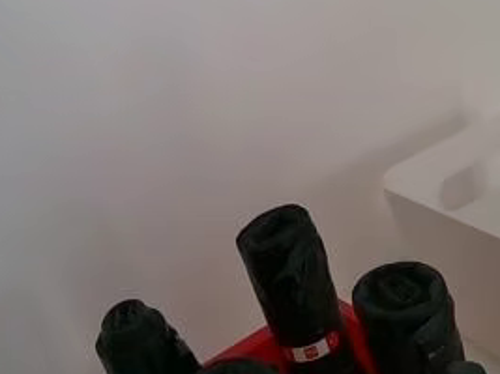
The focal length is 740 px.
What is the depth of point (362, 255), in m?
0.64
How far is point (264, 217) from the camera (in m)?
0.42
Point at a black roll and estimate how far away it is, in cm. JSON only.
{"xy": [283, 251], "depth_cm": 39.2}
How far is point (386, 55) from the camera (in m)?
0.61
